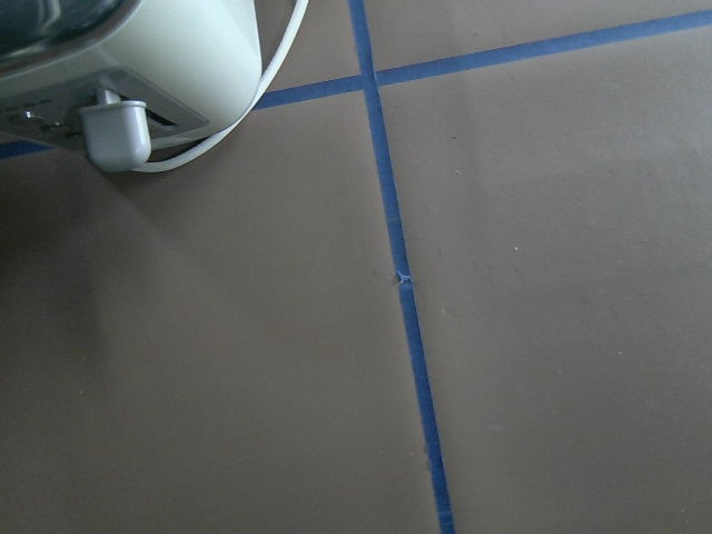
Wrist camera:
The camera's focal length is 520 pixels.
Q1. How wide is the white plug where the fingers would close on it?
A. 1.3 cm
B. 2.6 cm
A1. B

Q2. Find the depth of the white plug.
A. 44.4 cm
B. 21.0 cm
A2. B

